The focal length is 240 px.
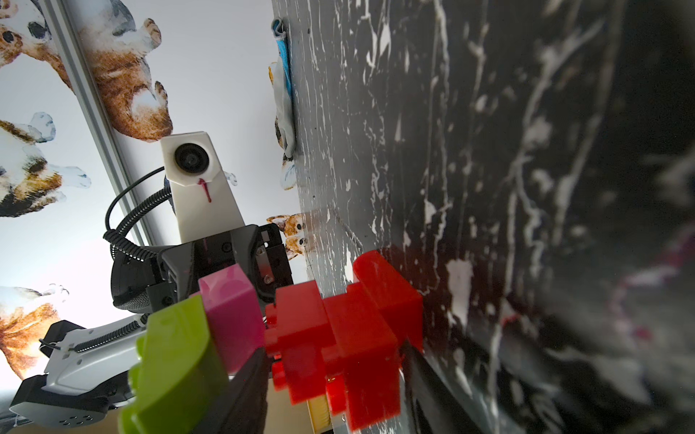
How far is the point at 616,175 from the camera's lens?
3.6 cm

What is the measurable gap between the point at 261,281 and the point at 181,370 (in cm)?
11.4

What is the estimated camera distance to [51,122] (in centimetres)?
52.3

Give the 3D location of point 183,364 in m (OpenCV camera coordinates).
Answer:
(-0.047, 0.041, 0.075)

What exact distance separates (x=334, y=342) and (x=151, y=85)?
700mm

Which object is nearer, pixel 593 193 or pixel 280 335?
pixel 593 193

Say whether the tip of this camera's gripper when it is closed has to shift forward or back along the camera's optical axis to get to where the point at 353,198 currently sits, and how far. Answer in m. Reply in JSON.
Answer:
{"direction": "forward", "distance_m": 0.073}

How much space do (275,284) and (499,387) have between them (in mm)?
163

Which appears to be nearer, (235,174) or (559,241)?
(559,241)

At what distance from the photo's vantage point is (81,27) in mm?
496

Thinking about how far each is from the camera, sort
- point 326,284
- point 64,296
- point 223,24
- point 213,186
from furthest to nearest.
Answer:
point 64,296 > point 223,24 > point 326,284 > point 213,186

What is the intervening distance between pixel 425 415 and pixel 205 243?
0.158m

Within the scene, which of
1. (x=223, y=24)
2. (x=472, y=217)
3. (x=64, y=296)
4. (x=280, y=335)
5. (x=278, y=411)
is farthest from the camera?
(x=278, y=411)

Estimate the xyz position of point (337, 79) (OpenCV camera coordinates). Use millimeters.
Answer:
(-1, -87, 161)

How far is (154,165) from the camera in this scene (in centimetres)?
59.4

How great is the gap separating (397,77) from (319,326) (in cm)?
8.9

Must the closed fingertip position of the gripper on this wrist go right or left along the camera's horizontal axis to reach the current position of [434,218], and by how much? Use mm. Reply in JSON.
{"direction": "right", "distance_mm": 31}

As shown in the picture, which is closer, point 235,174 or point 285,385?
point 285,385

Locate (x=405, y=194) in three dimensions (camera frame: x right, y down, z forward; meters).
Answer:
(0.027, -0.010, 0.096)

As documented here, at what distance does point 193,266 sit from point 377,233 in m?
0.117

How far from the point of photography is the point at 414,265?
0.099 m

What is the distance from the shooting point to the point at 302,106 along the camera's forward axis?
1.080 feet

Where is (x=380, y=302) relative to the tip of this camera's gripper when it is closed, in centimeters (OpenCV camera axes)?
(1.6, -2.0, 0.1)

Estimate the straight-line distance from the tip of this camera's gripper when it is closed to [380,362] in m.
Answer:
0.024

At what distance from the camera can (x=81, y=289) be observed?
631mm

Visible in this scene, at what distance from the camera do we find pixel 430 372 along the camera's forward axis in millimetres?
78

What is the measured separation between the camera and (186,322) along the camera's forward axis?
0.091 metres
